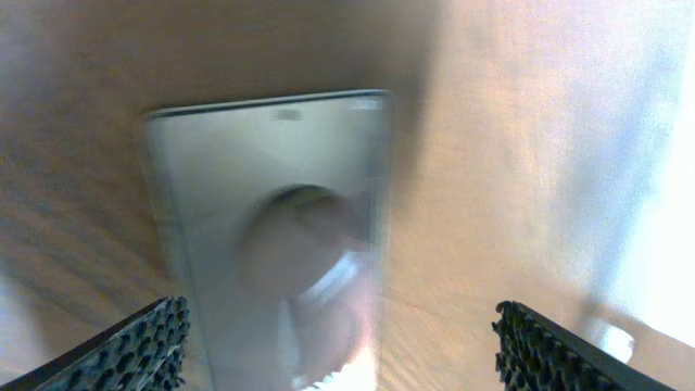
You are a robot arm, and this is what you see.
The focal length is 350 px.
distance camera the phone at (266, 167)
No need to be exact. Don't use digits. Twelve centimetres.
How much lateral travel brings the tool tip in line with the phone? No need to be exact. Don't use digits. Three centimetres to the left.
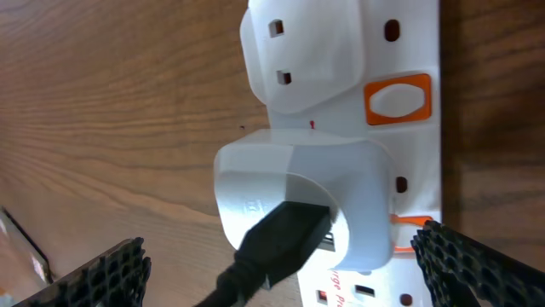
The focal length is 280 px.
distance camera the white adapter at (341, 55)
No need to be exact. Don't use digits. Ten centimetres.
